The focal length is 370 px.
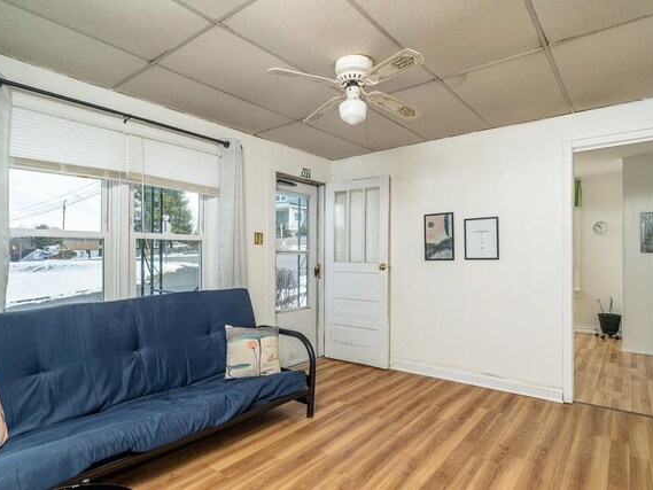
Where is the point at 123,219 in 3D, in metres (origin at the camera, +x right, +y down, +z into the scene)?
(-1.55, -0.19, 2.88)

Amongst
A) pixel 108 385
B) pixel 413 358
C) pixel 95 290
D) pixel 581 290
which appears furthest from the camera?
pixel 581 290

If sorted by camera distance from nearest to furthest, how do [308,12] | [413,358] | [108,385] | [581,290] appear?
1. [308,12]
2. [108,385]
3. [413,358]
4. [581,290]

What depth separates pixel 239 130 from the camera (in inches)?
145

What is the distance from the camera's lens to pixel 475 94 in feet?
9.17

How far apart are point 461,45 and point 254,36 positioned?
1187 millimetres

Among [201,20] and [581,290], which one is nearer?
[201,20]

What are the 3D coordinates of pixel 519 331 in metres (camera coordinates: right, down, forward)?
(1.79, 0.80, 3.41)

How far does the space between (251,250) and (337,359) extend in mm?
1805

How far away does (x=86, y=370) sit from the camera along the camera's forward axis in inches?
88.3

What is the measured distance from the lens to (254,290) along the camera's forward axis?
378cm

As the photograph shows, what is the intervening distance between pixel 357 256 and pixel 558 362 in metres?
2.26

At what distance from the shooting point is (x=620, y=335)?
5.54 meters

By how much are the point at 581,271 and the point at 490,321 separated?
356 centimetres

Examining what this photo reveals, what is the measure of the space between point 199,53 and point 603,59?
2.49m

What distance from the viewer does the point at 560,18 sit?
1.89m

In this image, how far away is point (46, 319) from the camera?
220 centimetres

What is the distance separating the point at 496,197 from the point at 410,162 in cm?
102

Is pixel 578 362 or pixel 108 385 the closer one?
pixel 108 385

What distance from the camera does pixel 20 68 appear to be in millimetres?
2410

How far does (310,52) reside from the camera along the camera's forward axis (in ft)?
7.31

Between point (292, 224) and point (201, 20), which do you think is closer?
point (201, 20)

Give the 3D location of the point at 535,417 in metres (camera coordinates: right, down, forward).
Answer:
(1.65, 1.36, 2.90)
